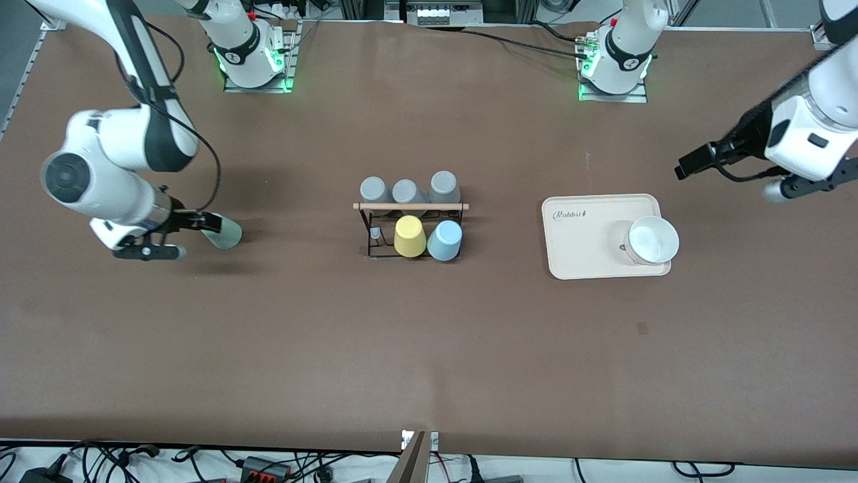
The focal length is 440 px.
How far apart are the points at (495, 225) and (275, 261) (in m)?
0.566
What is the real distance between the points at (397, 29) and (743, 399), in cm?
133.2
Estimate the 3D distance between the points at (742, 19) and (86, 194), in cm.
306.7
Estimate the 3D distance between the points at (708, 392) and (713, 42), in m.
1.024
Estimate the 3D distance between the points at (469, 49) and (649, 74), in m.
0.531
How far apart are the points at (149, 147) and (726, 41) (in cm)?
156.0
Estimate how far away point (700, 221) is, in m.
1.137
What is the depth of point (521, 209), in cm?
114.6
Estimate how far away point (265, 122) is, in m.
1.236
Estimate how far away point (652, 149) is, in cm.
119.8
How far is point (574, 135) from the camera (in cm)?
121.7
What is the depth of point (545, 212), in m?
1.139
